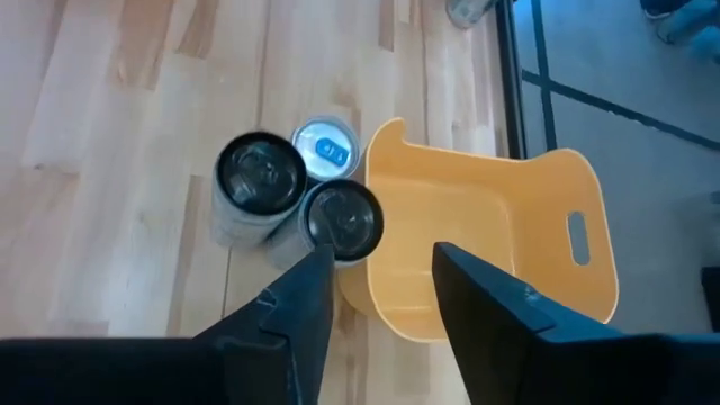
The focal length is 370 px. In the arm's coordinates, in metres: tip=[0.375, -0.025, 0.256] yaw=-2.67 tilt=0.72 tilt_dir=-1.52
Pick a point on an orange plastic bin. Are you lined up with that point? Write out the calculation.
Orange plastic bin: at (494, 248)
Spot straight below the gripper: (274, 294)
Error right in the image ≈ 0.267 m
Error up in the image ≈ 0.060 m
Image right, in the arm's axes = (cos(yaw), sin(yaw)) = (cos(-2.67), sin(-2.67)) = (-0.891, -0.454)
Image up, in the arm's axes = (-sin(yaw), cos(yaw)) = (0.454, -0.891)
Move = error right × image right + error up × image up = 0.267 × (-0.891, -0.454) + 0.060 × (0.454, -0.891) = (-0.211, -0.175) m
New position = tip + move = (0.375, -0.025) + (-0.211, -0.175) = (0.164, -0.200) m
Length of the move = √((-0.211)² + (-0.175)²) = 0.274 m
Lined up (within 0.02 m)? 0.274 ≥ 0.02, so no
